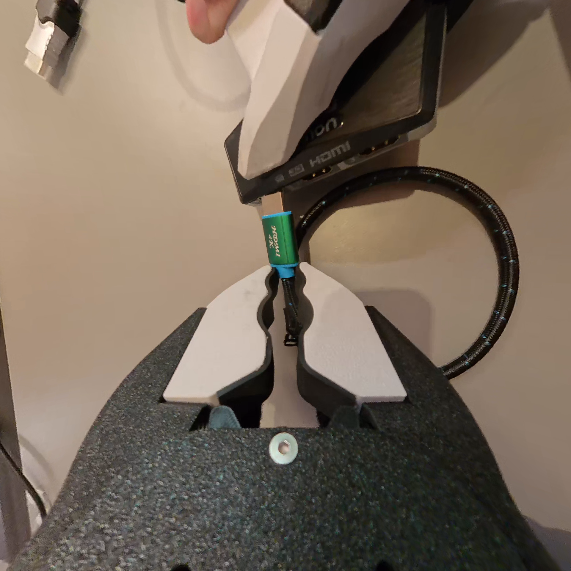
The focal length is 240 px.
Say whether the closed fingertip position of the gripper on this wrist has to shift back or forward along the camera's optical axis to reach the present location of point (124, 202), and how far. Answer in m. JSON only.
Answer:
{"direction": "forward", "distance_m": 0.036}

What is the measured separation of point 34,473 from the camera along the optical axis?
24.7 centimetres

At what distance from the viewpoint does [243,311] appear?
92 millimetres

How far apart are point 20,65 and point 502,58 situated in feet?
1.087

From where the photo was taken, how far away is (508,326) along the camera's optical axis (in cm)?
12.2

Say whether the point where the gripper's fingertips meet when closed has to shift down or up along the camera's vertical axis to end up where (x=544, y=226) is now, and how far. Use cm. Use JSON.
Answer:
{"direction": "up", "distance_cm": 1.8}

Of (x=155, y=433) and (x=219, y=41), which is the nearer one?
(x=155, y=433)

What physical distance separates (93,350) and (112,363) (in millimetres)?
22

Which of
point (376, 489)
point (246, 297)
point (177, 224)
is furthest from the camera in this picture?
point (177, 224)

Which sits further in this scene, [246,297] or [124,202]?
[124,202]

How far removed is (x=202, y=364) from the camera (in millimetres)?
72

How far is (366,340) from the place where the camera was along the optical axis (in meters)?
0.079

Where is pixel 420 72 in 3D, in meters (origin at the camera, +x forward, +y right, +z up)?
(0.075, 0.042, 0.067)

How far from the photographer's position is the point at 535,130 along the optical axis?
11.1 centimetres

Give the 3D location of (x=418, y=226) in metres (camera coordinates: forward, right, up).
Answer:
(0.128, 0.071, 0.031)

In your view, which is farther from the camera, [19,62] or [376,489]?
[19,62]

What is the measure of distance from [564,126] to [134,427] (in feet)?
0.654

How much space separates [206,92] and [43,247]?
0.628 ft

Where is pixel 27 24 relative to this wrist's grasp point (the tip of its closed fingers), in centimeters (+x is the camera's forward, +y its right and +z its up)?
(4.2, -20.0, 19.3)

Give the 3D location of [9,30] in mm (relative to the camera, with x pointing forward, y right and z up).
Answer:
(191, -220, 204)

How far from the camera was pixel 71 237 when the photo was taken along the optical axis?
0.650 ft

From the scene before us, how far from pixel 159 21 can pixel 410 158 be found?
184mm

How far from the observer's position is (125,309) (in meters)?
0.191

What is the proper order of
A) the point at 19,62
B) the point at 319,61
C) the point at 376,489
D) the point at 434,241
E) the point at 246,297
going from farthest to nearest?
1. the point at 19,62
2. the point at 434,241
3. the point at 246,297
4. the point at 319,61
5. the point at 376,489

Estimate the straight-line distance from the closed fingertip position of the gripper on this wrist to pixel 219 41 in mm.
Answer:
145

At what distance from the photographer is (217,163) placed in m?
0.156

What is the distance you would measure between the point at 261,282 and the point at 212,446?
7.0cm
